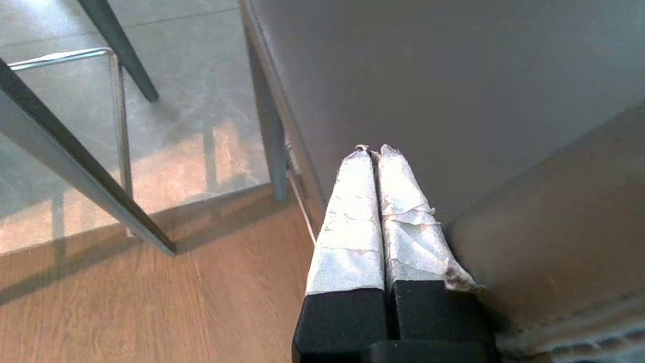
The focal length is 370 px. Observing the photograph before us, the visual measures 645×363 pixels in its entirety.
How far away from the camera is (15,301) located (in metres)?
0.76

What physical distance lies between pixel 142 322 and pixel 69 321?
139 mm

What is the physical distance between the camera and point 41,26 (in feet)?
3.61

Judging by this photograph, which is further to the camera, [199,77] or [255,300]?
[199,77]

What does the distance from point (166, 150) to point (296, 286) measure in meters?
0.46

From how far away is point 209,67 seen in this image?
41.54 inches

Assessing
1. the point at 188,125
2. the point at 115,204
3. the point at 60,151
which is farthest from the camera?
the point at 188,125

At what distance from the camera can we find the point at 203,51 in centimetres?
108.1

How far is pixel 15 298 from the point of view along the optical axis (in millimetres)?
761

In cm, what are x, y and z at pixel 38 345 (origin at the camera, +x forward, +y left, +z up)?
(72.5, 53.9, -31.3)

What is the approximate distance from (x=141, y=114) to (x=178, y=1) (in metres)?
0.44

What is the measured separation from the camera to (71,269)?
79.0cm

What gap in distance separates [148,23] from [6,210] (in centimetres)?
63.3

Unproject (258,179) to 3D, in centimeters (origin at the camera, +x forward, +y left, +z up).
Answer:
(89.8, 15.2, 0.4)

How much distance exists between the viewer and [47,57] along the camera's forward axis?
3.397 ft

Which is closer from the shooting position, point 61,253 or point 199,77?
point 61,253

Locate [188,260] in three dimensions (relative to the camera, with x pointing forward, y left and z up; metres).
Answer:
(0.809, 0.287, -0.169)

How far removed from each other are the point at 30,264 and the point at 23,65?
566 millimetres

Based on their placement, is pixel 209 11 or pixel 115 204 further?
pixel 209 11

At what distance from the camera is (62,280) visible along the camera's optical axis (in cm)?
78.0

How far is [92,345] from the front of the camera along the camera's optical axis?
0.73 metres

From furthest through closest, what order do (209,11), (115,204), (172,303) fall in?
(209,11) > (172,303) > (115,204)

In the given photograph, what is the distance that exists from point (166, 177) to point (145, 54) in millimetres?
415
